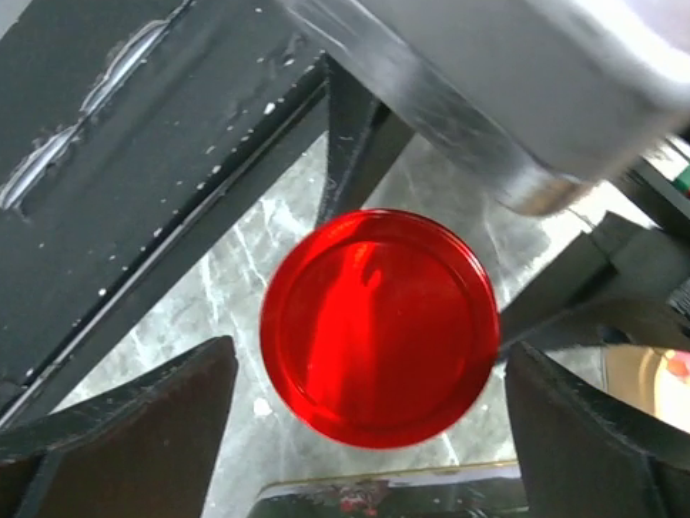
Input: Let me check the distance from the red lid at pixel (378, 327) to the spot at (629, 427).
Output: roughly 6.8 cm
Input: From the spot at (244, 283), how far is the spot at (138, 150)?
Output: It's about 8.0 cm.
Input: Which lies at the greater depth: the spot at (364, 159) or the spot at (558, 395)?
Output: The spot at (364, 159) is the farther one.
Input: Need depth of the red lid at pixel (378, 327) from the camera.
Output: Around 14.2 cm.
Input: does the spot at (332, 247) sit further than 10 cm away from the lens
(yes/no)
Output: yes
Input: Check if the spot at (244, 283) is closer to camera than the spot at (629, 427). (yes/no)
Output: no
